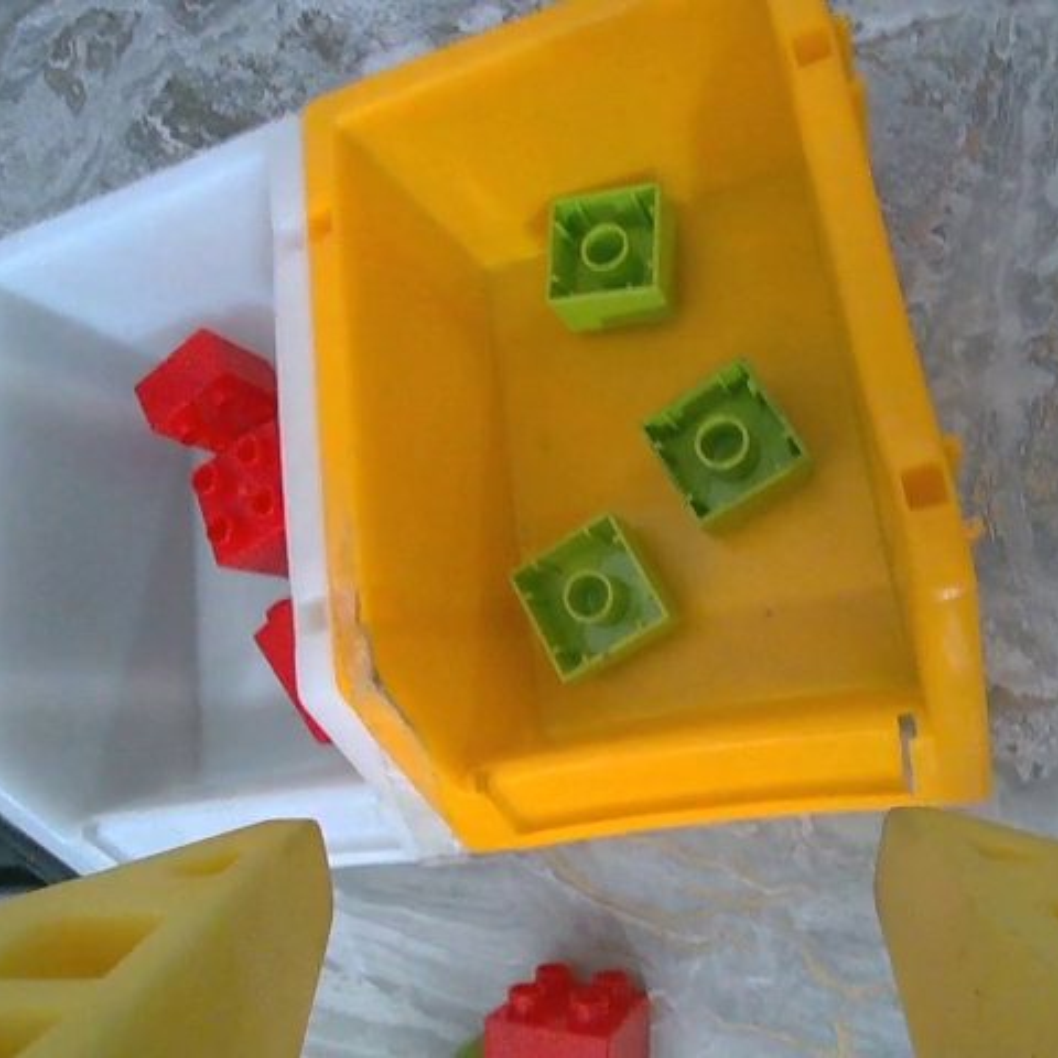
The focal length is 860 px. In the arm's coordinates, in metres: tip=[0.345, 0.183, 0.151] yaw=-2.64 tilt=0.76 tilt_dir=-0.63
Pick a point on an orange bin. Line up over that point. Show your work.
Orange bin: pixel (814, 684)
Where the gripper would land: (773, 793)
Gap right in the picture ≈ 0.005 m
Gap up in the picture ≈ 0.024 m
Picture right, in the arm's axes = (cos(yaw), sin(yaw)) = (cos(-2.64), sin(-2.64)) = (-0.877, -0.481)
Picture up, in the arm's axes = (-sin(yaw), cos(yaw)) = (0.481, -0.877)
Move = gap right × picture right + gap up × picture up = 0.005 × (-0.877, -0.481) + 0.024 × (0.481, -0.877) = (0.007, -0.023) m
New position = tip + move = (0.345, 0.183) + (0.007, -0.023) = (0.352, 0.160) m
Length of the move = √(0.007² + (-0.023)²) = 0.024 m
Lined up already (within 0.02 m)? 0.024 ≥ 0.02, so no
